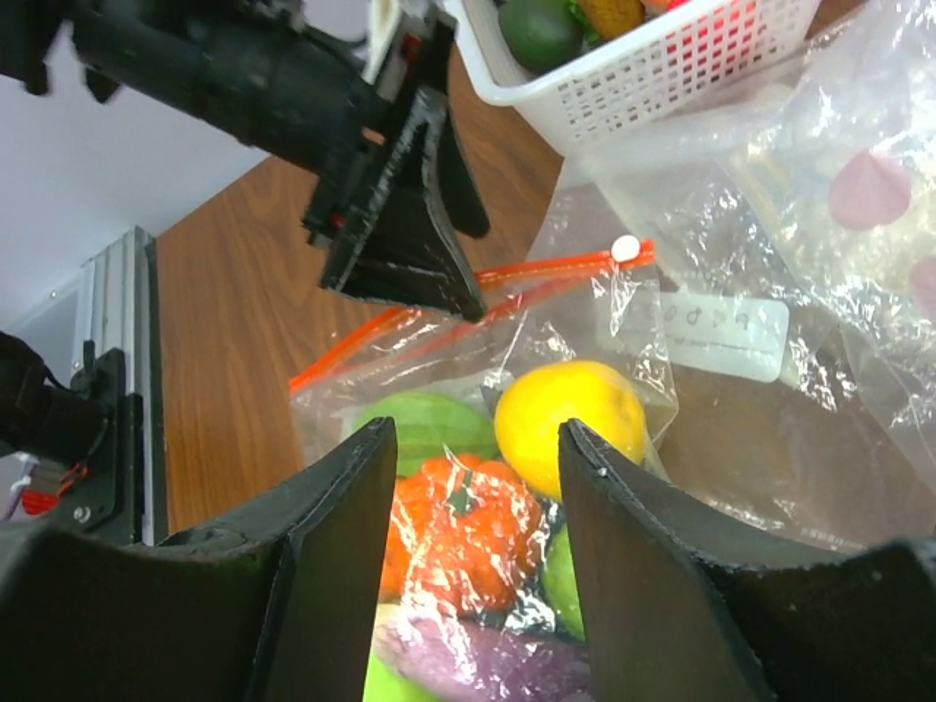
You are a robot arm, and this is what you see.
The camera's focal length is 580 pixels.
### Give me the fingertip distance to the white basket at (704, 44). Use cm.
about 34.7 cm

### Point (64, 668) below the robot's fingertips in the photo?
yes

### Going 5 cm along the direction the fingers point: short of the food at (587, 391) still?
yes

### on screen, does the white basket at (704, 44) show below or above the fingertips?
above

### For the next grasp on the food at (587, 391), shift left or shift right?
right

